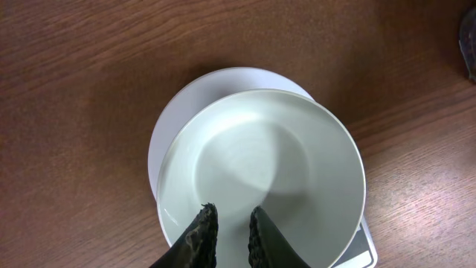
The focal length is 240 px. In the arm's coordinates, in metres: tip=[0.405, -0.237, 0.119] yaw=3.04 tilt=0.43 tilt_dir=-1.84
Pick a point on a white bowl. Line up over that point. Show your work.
White bowl: pixel (263, 152)
Going straight down, the gripper lands at: (228, 176)
Offset right in the picture ≈ 0.026 m
Offset up in the picture ≈ 0.019 m
Picture right, in the arm's axes = (cos(yaw), sin(yaw)) = (cos(3.04), sin(3.04)) = (-0.995, 0.101)
Picture up, in the arm's axes = (-sin(yaw), cos(yaw)) = (-0.101, -0.995)
Move = offset right * picture right + offset up * picture up = 0.026 * (-0.995, 0.101) + 0.019 * (-0.101, -0.995) = (-0.028, -0.016) m
New position = tip + move = (0.405, -0.237) + (-0.028, -0.016) = (0.377, -0.253) m
Distance to move = sqrt((-0.028)^2 + (-0.016)^2) = 0.032 m
Lined up to begin with (within 0.02 m)? 0.032 >= 0.02, so no
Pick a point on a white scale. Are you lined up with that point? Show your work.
White scale: pixel (228, 81)
Going straight down, the gripper lands at: (228, 176)
Offset right in the picture ≈ 0.000 m
Offset up in the picture ≈ 0.070 m
Picture right, in the arm's axes = (cos(yaw), sin(yaw)) = (cos(3.04), sin(3.04)) = (-0.995, 0.101)
Picture up, in the arm's axes = (-sin(yaw), cos(yaw)) = (-0.101, -0.995)
Move = offset right * picture right + offset up * picture up = 0.000 * (-0.995, 0.101) + 0.070 * (-0.101, -0.995) = (-0.007, -0.070) m
New position = tip + move = (0.405, -0.237) + (-0.007, -0.070) = (0.398, -0.307) m
Distance to move = sqrt((-0.007)^2 + (-0.070)^2) = 0.070 m
Lined up (within 0.02 m)? 0.070 >= 0.02, so no
